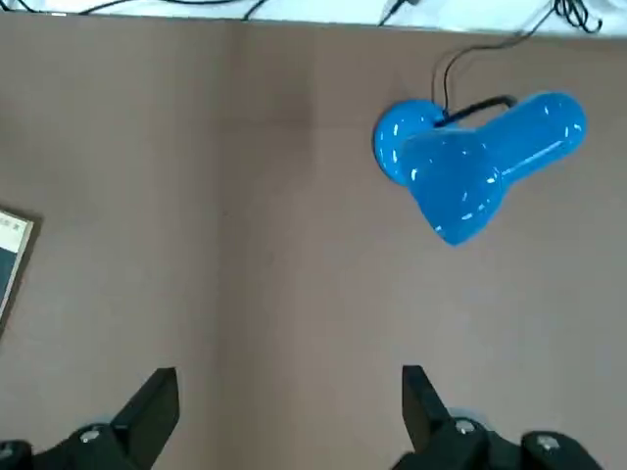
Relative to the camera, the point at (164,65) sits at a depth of fifty-eight centimetres.
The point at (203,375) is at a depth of sixty-one centimetres.
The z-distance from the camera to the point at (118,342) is sixty centimetres.
